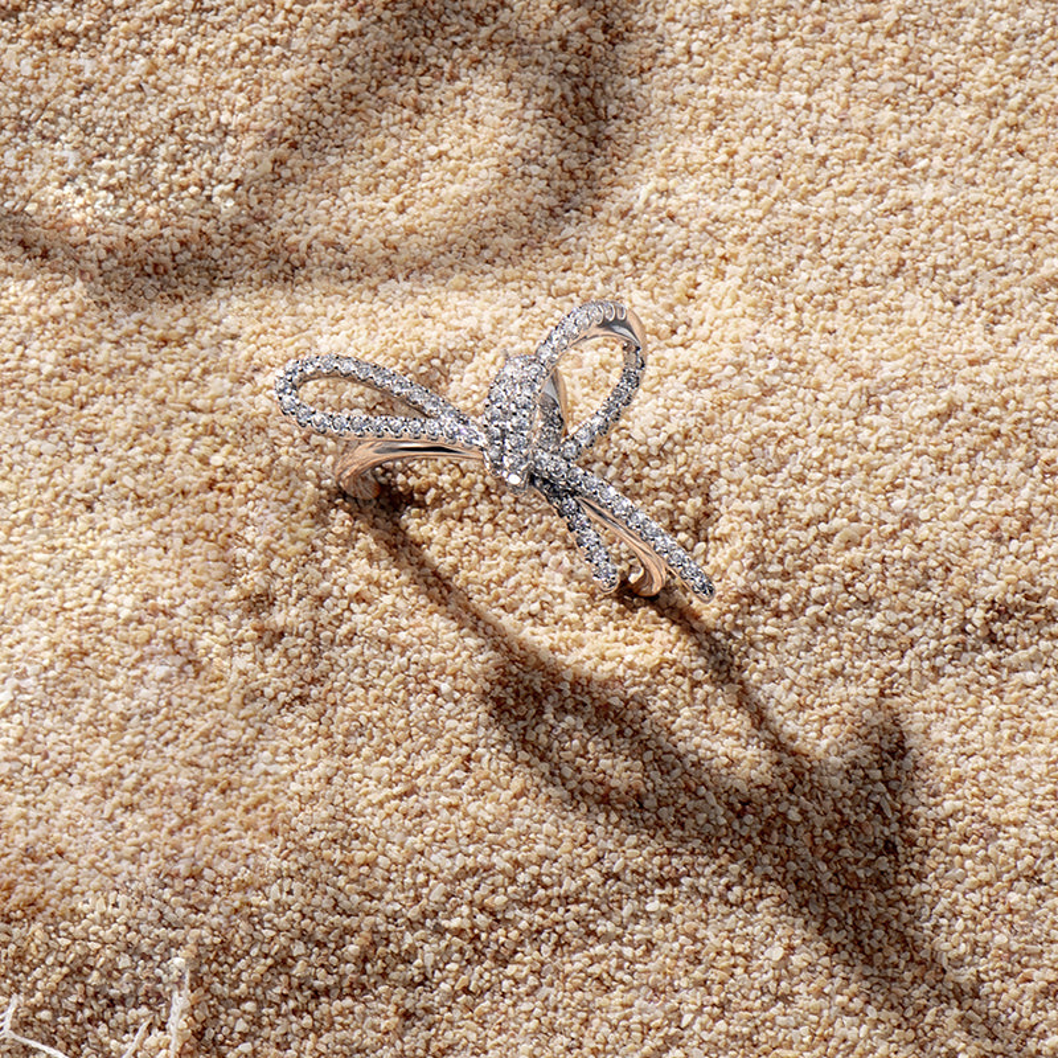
The length of the ring at column 513, row 441 is what? Answer: I make the ring at column 513, row 441 about 2.6 cm.
